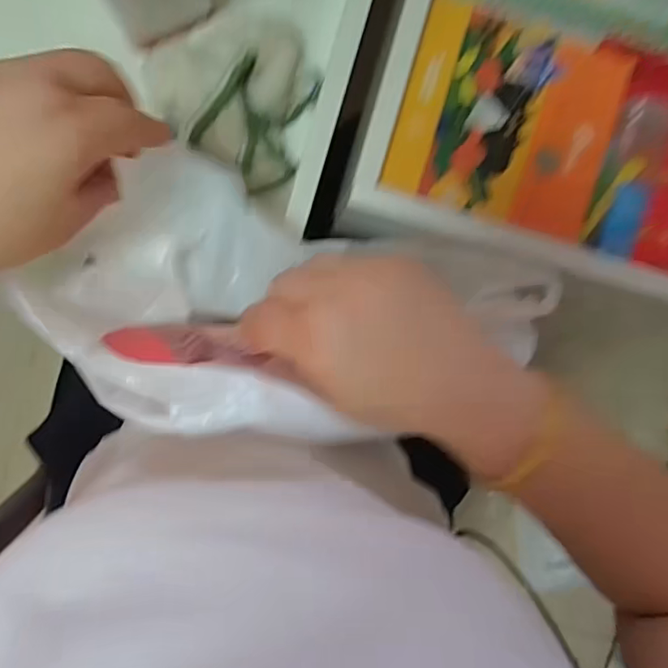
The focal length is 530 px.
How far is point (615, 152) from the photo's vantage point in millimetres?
427

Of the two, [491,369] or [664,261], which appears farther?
[664,261]

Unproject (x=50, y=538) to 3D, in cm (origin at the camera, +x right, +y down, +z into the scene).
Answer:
(-11.1, 8.0, 18.9)

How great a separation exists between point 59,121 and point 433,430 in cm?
20.9

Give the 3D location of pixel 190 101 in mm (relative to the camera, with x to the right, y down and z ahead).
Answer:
(-106, -164, 381)

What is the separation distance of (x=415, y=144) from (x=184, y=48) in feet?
0.615

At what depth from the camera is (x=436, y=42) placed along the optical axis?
381mm

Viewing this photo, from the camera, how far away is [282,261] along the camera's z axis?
1.073 feet

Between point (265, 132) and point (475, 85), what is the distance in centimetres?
15.6

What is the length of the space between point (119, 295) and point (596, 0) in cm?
42.8

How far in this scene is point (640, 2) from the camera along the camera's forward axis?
45.6 centimetres

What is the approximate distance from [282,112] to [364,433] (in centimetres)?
28.4

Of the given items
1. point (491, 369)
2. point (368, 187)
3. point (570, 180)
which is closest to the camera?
point (491, 369)

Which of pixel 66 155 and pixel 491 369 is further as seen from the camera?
pixel 491 369

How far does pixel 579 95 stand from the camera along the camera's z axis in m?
0.397

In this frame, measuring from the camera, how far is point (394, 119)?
361mm

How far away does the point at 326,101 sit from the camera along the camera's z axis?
359mm

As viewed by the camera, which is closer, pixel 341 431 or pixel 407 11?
pixel 341 431

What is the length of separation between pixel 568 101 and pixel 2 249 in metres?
0.371

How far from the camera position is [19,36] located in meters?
0.624

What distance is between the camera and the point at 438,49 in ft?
1.247

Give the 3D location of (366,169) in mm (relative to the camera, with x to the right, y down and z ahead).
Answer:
(18, -105, 356)

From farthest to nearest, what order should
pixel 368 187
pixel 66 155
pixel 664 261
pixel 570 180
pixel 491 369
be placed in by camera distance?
pixel 664 261, pixel 570 180, pixel 368 187, pixel 491 369, pixel 66 155
